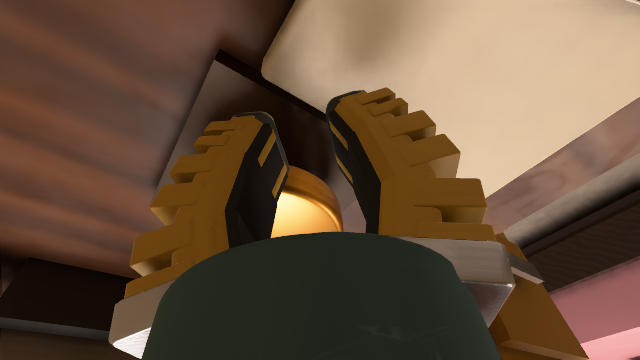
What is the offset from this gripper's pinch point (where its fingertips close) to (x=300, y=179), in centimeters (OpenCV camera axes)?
(-0.4, 1.1, 2.6)

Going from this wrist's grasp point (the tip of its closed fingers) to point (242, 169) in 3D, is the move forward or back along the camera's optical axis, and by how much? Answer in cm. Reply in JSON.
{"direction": "back", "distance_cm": 2.4}

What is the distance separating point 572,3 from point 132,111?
0.726 ft

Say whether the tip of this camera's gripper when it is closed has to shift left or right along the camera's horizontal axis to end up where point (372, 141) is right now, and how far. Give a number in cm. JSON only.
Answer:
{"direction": "right", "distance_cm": 2.1}

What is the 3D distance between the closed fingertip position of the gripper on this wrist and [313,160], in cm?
6.6

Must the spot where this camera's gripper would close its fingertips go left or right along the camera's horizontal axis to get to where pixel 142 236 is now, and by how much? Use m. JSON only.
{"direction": "left", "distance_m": 0.041}

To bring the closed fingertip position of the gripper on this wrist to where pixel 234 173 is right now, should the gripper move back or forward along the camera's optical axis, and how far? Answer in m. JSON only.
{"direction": "back", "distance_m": 0.026}

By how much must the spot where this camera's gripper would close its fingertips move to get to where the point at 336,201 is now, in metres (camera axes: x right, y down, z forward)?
(0.014, 0.023, 0.043)

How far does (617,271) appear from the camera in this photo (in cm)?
148.0

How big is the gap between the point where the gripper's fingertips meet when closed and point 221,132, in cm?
3.3

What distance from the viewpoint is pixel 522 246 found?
1.96 meters

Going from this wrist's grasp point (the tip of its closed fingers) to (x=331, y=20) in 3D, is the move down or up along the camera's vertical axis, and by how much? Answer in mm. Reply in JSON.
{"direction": "up", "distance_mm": 56}

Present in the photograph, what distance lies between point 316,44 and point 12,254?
1.042 ft

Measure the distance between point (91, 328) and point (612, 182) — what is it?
2.17 metres

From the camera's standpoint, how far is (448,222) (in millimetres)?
64

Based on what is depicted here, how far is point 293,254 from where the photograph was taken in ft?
0.15

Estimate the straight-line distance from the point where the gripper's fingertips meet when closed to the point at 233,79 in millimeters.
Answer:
59

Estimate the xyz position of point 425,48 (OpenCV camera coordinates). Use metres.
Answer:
(0.048, -0.060, 0.135)

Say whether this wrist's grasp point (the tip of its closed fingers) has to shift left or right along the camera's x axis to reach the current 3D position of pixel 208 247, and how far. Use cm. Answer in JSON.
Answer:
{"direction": "left", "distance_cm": 2.2}

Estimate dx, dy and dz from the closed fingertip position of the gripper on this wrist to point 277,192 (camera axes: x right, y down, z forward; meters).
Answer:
(-0.012, 0.017, 0.001)
